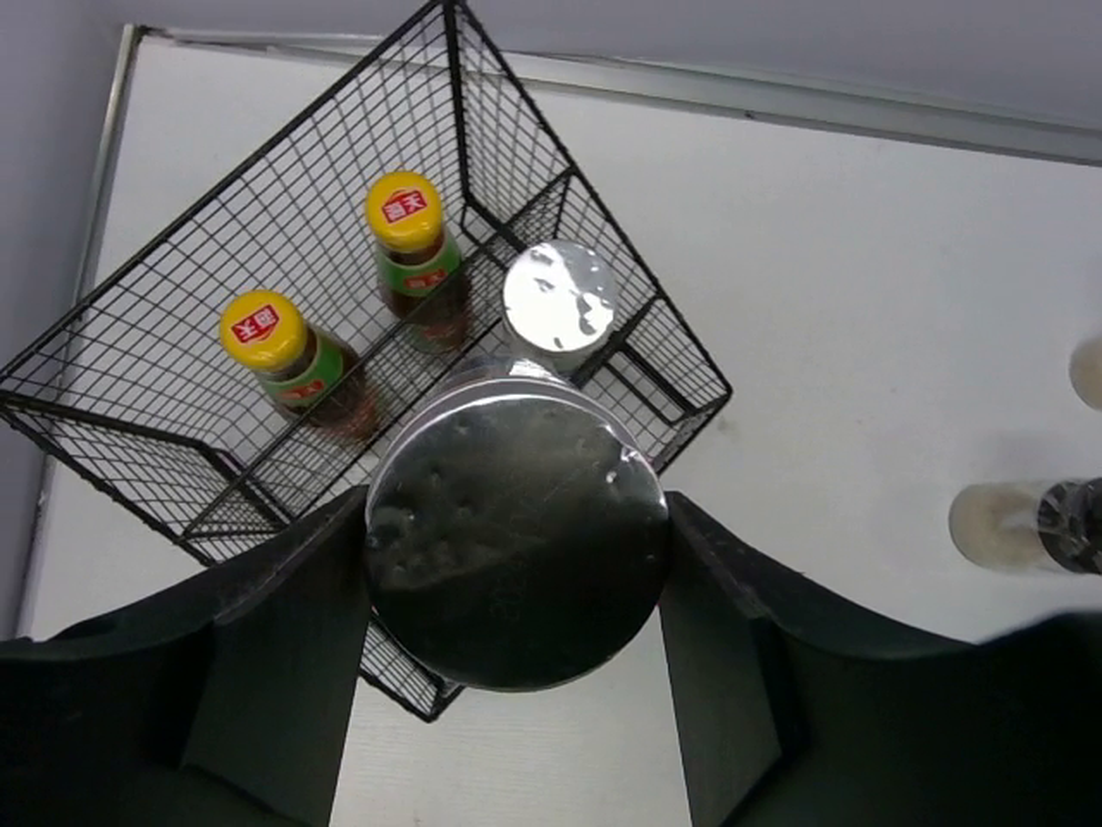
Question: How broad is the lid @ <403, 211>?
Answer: 1.2 inches, roughly.

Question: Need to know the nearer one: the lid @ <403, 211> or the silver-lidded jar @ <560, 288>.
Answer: The nearer one is the lid.

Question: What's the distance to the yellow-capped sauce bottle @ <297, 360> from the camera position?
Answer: It's 11.3 inches away.

